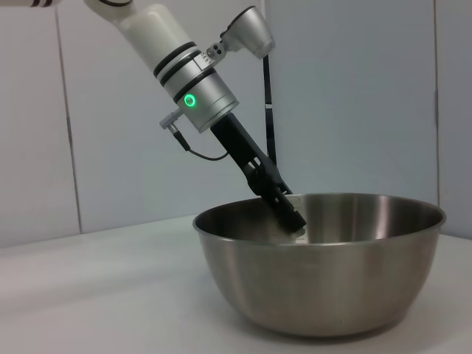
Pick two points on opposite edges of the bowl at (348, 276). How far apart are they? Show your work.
Physical size ≈ 17.7 cm
Opposite edges: (210, 268), (431, 262)
Apparent size = sqrt((431 - 210)^2 + (268 - 262)^2) = 221 px
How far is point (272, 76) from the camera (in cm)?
96.1
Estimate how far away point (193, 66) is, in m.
0.445
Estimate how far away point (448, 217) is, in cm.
64.7
